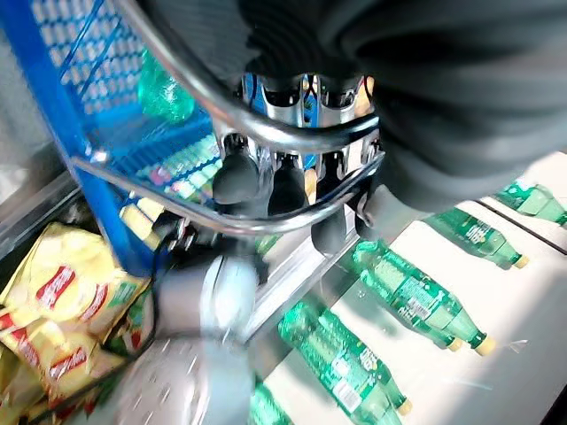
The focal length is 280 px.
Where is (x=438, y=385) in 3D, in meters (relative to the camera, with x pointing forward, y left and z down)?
(0.451, -0.242, 0.255)

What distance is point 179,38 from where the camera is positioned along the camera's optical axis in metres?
0.06

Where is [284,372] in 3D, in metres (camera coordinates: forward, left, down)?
(0.502, 0.009, 0.260)

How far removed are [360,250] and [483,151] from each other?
1.418 feet

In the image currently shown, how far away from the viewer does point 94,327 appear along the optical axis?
0.52 meters

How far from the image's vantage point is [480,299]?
490 mm

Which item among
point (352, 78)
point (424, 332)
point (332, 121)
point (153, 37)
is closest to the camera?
point (153, 37)

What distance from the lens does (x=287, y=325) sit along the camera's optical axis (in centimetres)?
41.9

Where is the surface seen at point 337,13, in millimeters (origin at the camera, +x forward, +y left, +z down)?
(49, -8, -38)

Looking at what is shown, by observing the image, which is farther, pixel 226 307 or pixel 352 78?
pixel 226 307

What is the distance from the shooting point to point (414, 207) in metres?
0.08

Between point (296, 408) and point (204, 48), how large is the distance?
53.9 cm

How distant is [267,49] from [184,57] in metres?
0.02

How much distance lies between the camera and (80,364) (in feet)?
1.63

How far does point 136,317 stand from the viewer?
0.56 metres

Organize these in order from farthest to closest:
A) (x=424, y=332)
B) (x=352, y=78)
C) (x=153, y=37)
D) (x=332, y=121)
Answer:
(x=424, y=332) > (x=332, y=121) > (x=352, y=78) > (x=153, y=37)

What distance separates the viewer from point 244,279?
16.3 cm

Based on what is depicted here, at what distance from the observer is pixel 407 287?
1.384 ft

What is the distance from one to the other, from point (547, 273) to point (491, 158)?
607mm

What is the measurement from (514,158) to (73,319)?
0.64 meters

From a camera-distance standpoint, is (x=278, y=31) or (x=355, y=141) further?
(x=355, y=141)

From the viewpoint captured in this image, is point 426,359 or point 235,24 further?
point 426,359
